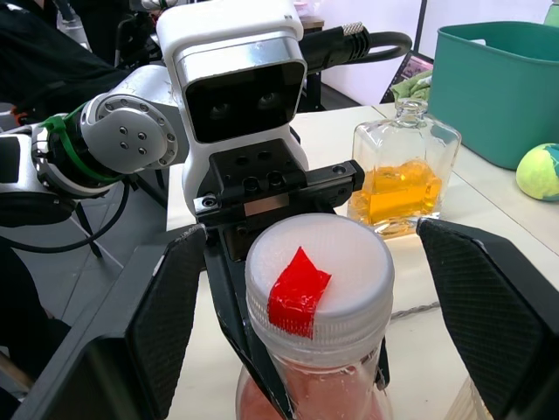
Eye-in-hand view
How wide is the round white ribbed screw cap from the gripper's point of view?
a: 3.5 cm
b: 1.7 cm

a

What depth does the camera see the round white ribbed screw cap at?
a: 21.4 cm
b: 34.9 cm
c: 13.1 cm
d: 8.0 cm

d

